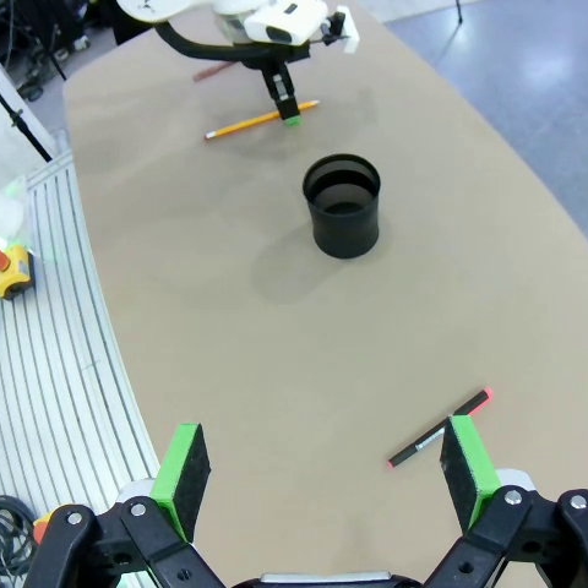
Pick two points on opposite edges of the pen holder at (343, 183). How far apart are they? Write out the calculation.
Real size ≈ 12.0 cm
Edge pixels: (341, 154), (341, 257)
Size in the image = 257 − 154 = 103 px
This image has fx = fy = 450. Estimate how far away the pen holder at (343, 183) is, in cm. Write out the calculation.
Depth = focal length × real size ÷ size in the image = 450 × 12.0 ÷ 103 = 52.4 cm
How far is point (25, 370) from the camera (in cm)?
67.7
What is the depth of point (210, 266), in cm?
55.1
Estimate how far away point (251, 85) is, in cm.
66.9
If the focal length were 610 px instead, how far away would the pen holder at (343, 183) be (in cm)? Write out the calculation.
Depth = focal length × real size ÷ size in the image = 610 × 12.0 ÷ 103 = 71.1 cm
